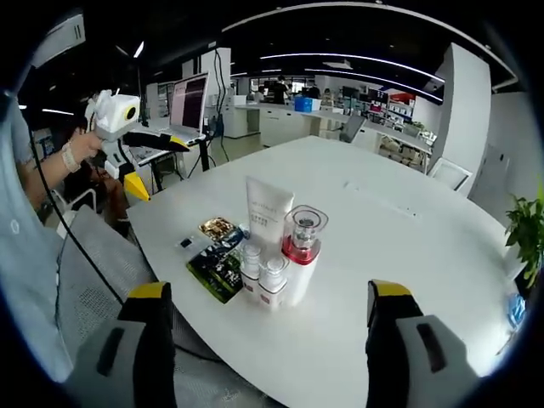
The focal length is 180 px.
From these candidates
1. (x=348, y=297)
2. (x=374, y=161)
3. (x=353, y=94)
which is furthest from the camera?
(x=353, y=94)

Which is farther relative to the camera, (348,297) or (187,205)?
(187,205)

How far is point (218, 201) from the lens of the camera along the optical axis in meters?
0.47

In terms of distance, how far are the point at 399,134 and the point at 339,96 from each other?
3.47 meters

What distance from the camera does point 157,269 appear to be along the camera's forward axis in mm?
278

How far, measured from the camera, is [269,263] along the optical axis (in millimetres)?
177

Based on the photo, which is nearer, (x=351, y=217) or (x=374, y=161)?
(x=351, y=217)

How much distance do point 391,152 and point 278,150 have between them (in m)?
3.72

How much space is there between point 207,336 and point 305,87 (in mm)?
6032

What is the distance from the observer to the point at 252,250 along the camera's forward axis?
0.19m

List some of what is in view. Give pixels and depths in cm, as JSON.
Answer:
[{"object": "white tube", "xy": [268, 212], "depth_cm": 18.9}, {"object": "red collar", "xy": [302, 255], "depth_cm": 17.7}]

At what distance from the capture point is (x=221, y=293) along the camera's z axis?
0.836 ft

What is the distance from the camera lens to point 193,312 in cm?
22.3

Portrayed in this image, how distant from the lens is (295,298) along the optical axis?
23.0cm

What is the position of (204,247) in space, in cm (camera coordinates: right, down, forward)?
(-13.3, 8.8, 33.7)

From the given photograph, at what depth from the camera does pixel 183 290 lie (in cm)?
25.3

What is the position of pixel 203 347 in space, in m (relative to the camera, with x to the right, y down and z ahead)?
(-0.095, 0.204, 0.181)

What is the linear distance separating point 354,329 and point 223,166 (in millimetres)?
655
